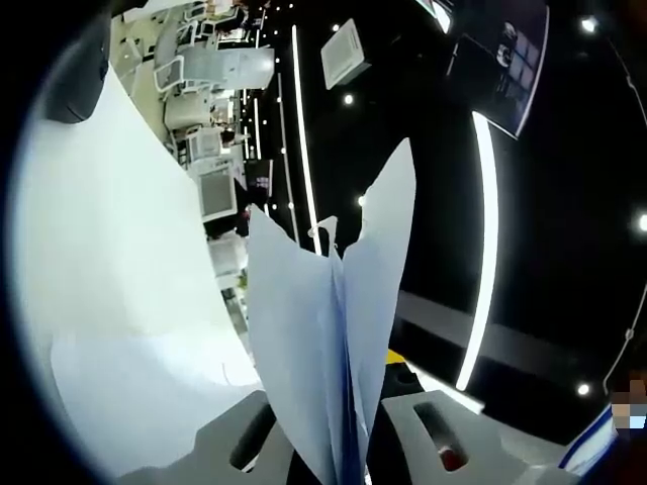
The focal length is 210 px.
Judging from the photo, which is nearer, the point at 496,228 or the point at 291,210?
the point at 496,228

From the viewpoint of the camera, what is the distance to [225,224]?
173.3 cm

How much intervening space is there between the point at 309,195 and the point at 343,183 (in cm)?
100.8

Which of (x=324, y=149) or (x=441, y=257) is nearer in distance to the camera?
(x=441, y=257)

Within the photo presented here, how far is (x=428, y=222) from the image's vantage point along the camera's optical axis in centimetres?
240.2

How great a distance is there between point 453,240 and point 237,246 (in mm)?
2423

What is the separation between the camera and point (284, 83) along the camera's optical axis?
14.161ft

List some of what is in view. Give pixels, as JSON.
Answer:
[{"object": "held papers", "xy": [329, 344]}, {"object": "white table", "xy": [91, 263]}]

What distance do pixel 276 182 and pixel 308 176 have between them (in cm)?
236.4

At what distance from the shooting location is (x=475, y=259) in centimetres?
197.4

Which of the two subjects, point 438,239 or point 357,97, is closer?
point 438,239

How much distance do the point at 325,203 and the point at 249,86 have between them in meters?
4.79

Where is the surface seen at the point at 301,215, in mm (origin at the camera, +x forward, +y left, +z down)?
(5318, 1041, -692)

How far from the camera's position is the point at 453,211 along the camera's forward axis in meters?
2.09

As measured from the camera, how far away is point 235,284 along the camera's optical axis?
2.98m

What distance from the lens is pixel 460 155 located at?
1.82 metres

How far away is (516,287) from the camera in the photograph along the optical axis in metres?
1.57

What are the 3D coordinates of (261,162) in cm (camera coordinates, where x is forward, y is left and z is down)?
(251.8, 107.1, -106.2)
